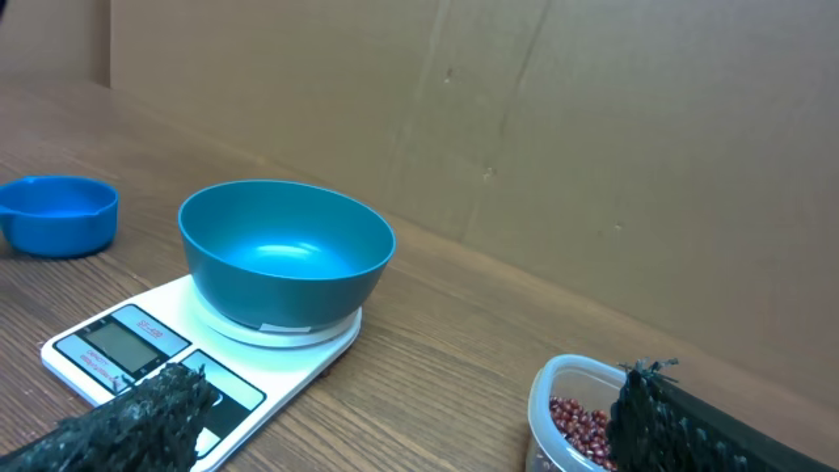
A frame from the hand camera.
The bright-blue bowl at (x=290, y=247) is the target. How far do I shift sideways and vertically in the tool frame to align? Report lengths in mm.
left 124 mm / down 112 mm

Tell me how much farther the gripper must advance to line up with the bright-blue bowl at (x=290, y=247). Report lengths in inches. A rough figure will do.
roughly 12 in

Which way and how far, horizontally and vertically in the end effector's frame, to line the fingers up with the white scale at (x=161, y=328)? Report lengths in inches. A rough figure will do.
left 7 in / down 5 in

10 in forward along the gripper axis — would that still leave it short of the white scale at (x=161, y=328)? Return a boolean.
false

